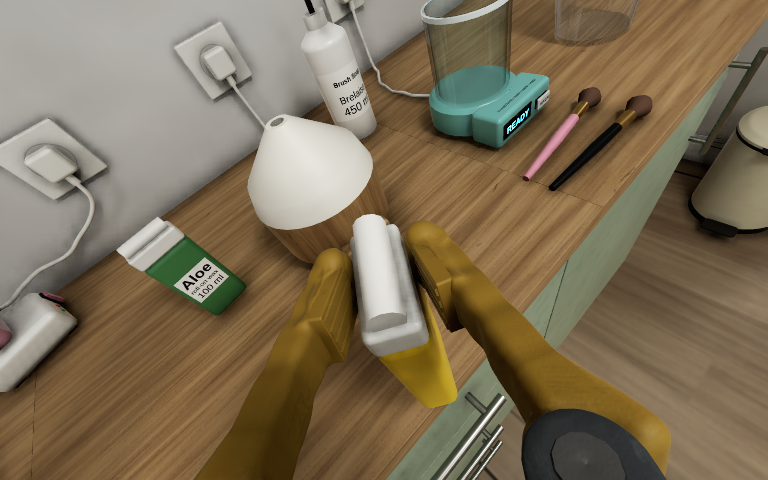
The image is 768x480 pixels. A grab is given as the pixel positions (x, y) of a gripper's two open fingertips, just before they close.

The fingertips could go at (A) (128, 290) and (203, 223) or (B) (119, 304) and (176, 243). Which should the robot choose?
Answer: A

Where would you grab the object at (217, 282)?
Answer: [[127, 285], [201, 223]]

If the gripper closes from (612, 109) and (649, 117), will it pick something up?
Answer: No

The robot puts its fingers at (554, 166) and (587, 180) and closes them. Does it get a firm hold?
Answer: No

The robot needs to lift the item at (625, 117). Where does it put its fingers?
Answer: [[584, 143], [613, 154]]

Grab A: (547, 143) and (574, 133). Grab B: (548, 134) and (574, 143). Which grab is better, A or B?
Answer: B

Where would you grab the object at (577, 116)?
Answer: [[547, 135], [575, 142]]

